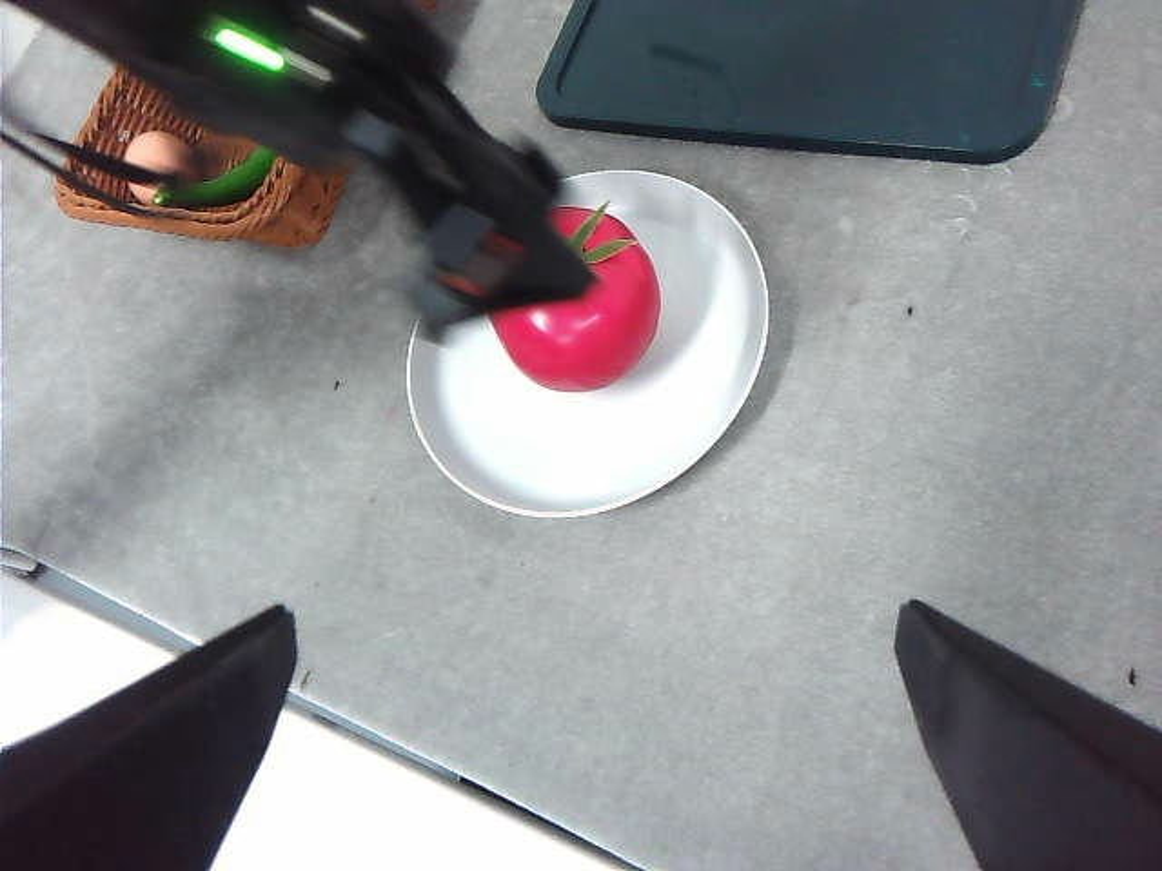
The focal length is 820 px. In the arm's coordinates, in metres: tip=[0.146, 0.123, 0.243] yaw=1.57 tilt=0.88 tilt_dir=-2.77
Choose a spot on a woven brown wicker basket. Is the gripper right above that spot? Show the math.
Woven brown wicker basket: pixel (275, 204)
Going straight down, the gripper lands at: (826, 741)
Error right in the image ~ -0.246 m
Error up in the image ~ 0.267 m
Image right, in the arm's axes = (cos(yaw), sin(yaw)) = (cos(1.57), sin(1.57)) = (0.001, 1.000)
Image up, in the arm's axes = (-sin(yaw), cos(yaw)) = (-1.000, 0.001)
Move = error right * image right + error up * image up = -0.246 * (0.001, 1.000) + 0.267 * (-1.000, 0.001) = (-0.267, -0.246) m
New position = tip + move = (0.146, 0.123) + (-0.267, -0.246) = (-0.121, -0.123) m
Length of the move = sqrt((-0.267)**2 + (-0.246)**2) = 0.363 m
Lined up (within 0.02 m)? 0.363 >= 0.02, so no
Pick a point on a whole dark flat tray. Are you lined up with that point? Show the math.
Whole dark flat tray: pixel (817, 75)
Going straight down, the gripper lands at: (826, 741)
Error right in the image ~ 0.032 m
Error up in the image ~ 0.314 m
Image right, in the arm's axes = (cos(yaw), sin(yaw)) = (cos(1.57), sin(1.57)) = (0.001, 1.000)
Image up, in the arm's axes = (-sin(yaw), cos(yaw)) = (-1.000, 0.001)
Move = error right * image right + error up * image up = 0.032 * (0.001, 1.000) + 0.314 * (-1.000, 0.001) = (-0.314, 0.032) m
New position = tip + move = (0.146, 0.123) + (-0.314, 0.032) = (-0.168, 0.155) m
Length of the move = sqrt((-0.314)**2 + 0.032**2) = 0.316 m
Lined up (within 0.02 m)? 0.316 >= 0.02, so no
